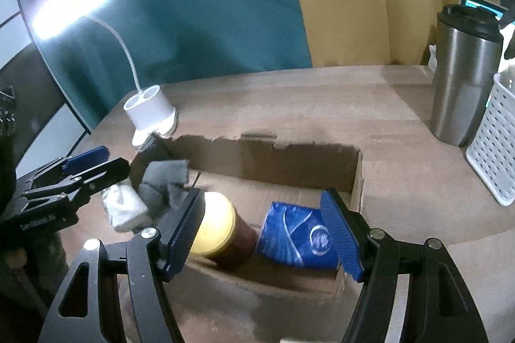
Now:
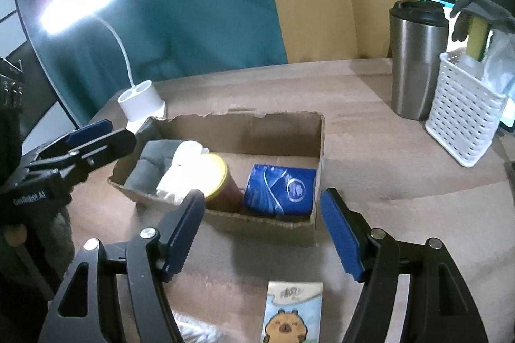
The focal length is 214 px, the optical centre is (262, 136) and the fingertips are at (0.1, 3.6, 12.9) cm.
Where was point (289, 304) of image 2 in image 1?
out of view
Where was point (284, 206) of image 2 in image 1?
[305, 258]
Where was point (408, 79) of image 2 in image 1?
[454, 99]
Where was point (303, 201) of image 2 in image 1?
[328, 255]
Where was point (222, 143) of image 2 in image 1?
[234, 169]
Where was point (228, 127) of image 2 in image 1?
[241, 153]
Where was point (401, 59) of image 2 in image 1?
[448, 76]
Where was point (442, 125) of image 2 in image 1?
[486, 156]
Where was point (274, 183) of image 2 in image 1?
[295, 229]
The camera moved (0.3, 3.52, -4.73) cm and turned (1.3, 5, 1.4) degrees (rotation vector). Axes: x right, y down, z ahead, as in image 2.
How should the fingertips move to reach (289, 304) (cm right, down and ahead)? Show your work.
In image 1: out of view, so can't triangulate
Estimated depth ≈ 13.0 cm
Right of the camera ≈ 2.1 cm
Down from the camera ≈ 13.3 cm
From the fingertips = (right, down, depth) - fingertips = (2.1, 13.3, 13.0) - (0.1, 3.6, 12.9) = (2.0, 9.7, 0.1) cm
Would the fingertips close on that exact spot? no
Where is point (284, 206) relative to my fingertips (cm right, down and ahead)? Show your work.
In image 1: (305, 258)
Lens distortion: too large to triangulate
Estimated depth ≈ 20.2 cm
Right of the camera ≈ 2.2 cm
Down from the camera ≈ 6.8 cm
From the fingertips = (right, down, depth) - fingertips = (2.2, 6.8, 20.2) - (0.1, 3.6, 12.9) = (2.1, 3.2, 7.3) cm
Would the fingertips close on that exact spot? no
